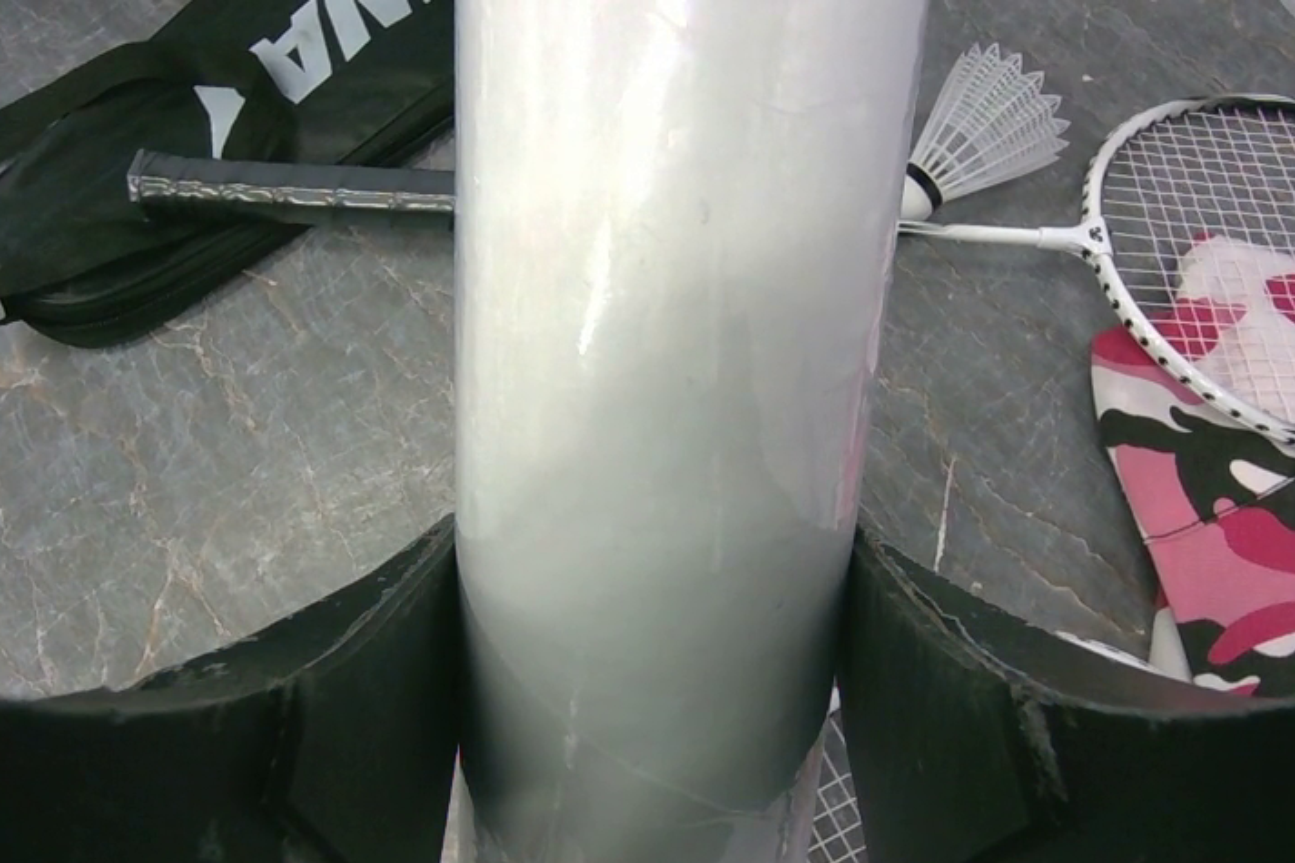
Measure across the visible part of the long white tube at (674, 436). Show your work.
True span: about 5.5 cm
Edges: (458, 436), (863, 436)
Span in the image = 863 - 458 = 405 px
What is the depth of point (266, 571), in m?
0.316
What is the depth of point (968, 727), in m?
0.077
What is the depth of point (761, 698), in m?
0.106
